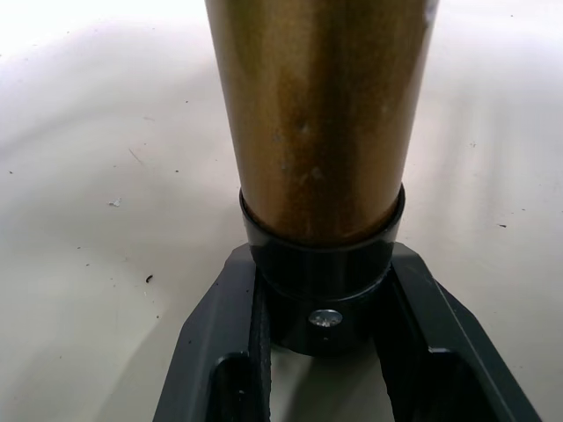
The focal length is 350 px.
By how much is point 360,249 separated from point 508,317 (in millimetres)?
63

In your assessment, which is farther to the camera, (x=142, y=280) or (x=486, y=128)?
(x=486, y=128)

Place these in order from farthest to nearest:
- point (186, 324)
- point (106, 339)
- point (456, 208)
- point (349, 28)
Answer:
point (456, 208), point (106, 339), point (186, 324), point (349, 28)

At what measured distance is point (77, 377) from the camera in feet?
0.28

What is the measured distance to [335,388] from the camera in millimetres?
82

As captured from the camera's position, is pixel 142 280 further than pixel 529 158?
No

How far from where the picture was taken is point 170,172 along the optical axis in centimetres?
12.8

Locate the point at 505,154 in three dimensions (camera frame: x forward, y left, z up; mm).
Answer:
(141, -92, 23)

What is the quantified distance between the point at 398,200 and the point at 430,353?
2.7 centimetres

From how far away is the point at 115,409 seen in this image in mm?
79

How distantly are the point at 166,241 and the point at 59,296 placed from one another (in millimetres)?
33

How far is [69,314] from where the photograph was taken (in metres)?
0.09

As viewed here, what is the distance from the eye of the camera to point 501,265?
105mm

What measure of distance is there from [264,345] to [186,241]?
5.1 centimetres

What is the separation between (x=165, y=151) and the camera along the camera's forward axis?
13.6 cm

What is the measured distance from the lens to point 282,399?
0.08 meters

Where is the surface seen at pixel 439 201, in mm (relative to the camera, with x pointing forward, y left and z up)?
(123, -56, 3)

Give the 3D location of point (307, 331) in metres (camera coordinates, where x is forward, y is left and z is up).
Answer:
(0.074, -0.005, -0.026)

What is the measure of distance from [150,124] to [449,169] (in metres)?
0.12

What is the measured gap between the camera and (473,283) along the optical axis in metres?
0.10

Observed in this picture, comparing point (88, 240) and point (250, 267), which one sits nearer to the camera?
point (250, 267)

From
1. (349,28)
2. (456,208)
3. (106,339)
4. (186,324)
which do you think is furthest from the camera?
(456,208)
